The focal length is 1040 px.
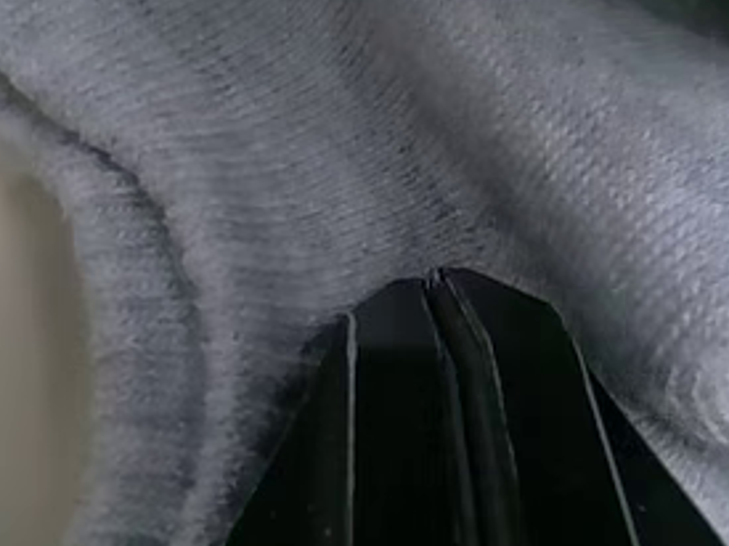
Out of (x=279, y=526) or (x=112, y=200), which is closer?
(x=279, y=526)

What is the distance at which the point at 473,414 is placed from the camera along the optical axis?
0.224 feet

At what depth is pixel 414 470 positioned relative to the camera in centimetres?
6.5

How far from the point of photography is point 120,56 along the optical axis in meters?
0.10

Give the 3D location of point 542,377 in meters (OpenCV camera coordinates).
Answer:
(0.012, 0.007, 0.070)

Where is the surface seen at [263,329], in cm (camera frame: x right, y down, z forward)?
(-0.9, 0.5, 8.8)

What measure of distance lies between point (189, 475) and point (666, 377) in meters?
0.04

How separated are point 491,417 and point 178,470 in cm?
2.9

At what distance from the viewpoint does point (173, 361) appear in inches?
3.46

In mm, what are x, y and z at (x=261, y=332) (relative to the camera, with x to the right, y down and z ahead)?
(-9, 5, 88)

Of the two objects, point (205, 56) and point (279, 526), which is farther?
point (205, 56)

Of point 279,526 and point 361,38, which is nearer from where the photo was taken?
point 279,526

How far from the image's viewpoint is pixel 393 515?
63 mm

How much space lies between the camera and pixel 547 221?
3.37 inches

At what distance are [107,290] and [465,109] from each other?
35mm

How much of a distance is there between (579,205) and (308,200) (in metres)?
0.03

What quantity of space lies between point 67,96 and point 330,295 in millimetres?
31

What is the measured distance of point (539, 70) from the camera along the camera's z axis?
0.09 m

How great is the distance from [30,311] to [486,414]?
47 millimetres

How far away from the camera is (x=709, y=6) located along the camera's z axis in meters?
0.09

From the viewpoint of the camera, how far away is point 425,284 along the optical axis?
0.287ft
